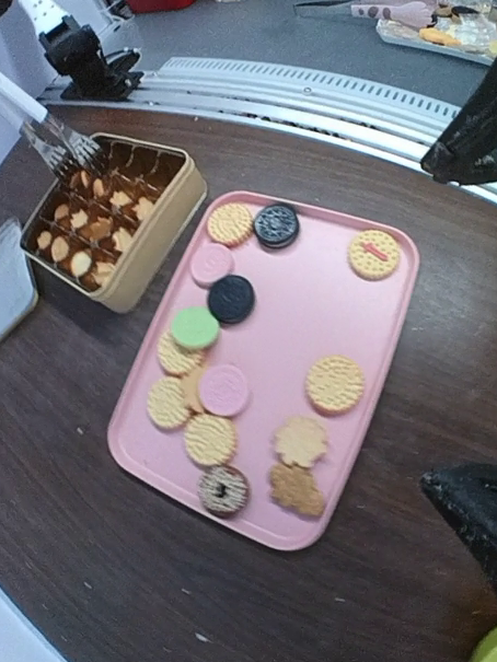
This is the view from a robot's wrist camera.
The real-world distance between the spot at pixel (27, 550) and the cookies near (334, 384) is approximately forty-two centimetres.
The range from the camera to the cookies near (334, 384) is thirty centimetres.
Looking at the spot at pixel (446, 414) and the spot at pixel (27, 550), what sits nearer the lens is the spot at pixel (446, 414).
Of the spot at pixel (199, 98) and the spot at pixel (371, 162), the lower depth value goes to the spot at pixel (371, 162).
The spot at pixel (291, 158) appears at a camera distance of thirty-nine centimetres.
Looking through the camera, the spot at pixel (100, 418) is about thirty-six centimetres away.
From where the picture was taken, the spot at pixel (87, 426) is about thirty-six centimetres away.
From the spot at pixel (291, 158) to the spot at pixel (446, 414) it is thirty-one centimetres.
